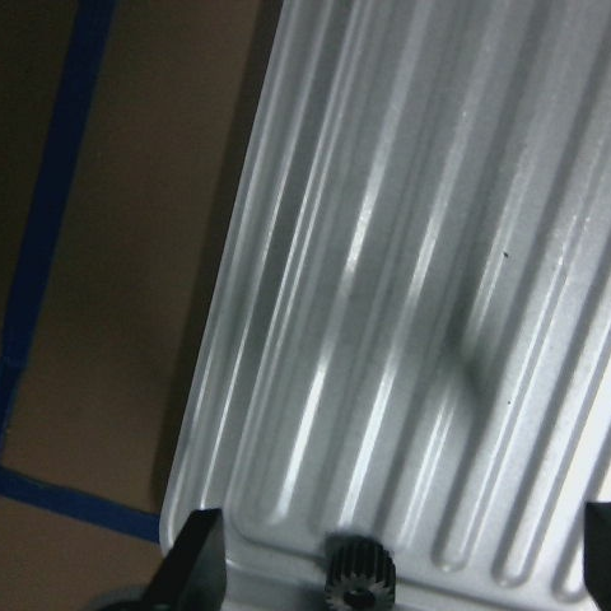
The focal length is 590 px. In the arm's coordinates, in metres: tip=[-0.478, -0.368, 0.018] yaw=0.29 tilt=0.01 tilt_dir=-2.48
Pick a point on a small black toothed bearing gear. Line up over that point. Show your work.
Small black toothed bearing gear: at (360, 582)
Spot straight below the gripper: (395, 480)
Error right in the picture: about -0.011 m
Error up in the picture: about -0.027 m
Picture right, in the arm's axes = (cos(yaw), sin(yaw)) = (cos(0.29), sin(0.29)) = (0.958, 0.286)
Picture up, in the arm's axes = (-sin(yaw), cos(yaw)) = (-0.286, 0.958)
Move = error right * picture right + error up * picture up = -0.011 * (0.958, 0.286) + (-0.027) * (-0.286, 0.958) = (-0.003, -0.029) m
New position = tip + move = (-0.478, -0.368) + (-0.003, -0.029) = (-0.481, -0.397) m
Distance to move = sqrt((-0.003)^2 + (-0.029)^2) = 0.029 m
Lined up before the move (within 0.02 m)? 0.029 >= 0.02, so no
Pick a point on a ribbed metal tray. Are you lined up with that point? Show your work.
Ribbed metal tray: at (485, 321)
Spot straight below the gripper: (395, 480)
Error right in the picture: about 0.028 m
Error up in the picture: about 0.050 m
Picture right, in the arm's axes = (cos(yaw), sin(yaw)) = (cos(0.29), sin(0.29)) = (0.958, 0.286)
Picture up, in the arm's axes = (-sin(yaw), cos(yaw)) = (-0.286, 0.958)
Move = error right * picture right + error up * picture up = 0.028 * (0.958, 0.286) + 0.050 * (-0.286, 0.958) = (0.013, 0.056) m
New position = tip + move = (-0.478, -0.368) + (0.013, 0.056) = (-0.465, -0.312) m
Distance to move = sqrt(0.013^2 + 0.056^2) = 0.057 m
Lined up (within 0.02 m)? 0.057 >= 0.02, so no
